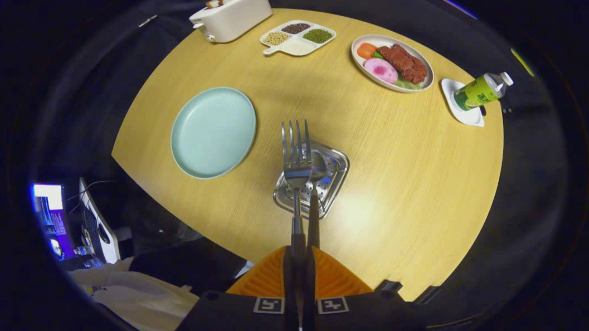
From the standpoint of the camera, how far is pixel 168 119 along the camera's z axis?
368 millimetres

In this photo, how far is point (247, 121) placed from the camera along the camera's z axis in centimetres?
32.9

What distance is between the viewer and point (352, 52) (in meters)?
0.308

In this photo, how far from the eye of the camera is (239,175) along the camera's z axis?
1.084ft

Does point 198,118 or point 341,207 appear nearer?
point 341,207

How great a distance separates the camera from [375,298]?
0.055 m

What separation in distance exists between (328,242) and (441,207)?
24.7 centimetres

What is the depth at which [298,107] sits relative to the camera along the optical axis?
13.12 inches

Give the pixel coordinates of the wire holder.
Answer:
(333, 177)

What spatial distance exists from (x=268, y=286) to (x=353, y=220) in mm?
252

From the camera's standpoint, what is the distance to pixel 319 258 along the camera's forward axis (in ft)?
0.371

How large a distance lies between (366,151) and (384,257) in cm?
23.7

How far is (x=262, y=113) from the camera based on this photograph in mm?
339

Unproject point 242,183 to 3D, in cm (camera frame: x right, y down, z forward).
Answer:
(-9.6, 3.6, 32.8)

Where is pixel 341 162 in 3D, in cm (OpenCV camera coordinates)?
(8.0, -0.5, 30.1)

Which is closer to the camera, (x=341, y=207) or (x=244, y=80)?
(x=341, y=207)

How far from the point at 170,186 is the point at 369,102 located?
473 millimetres
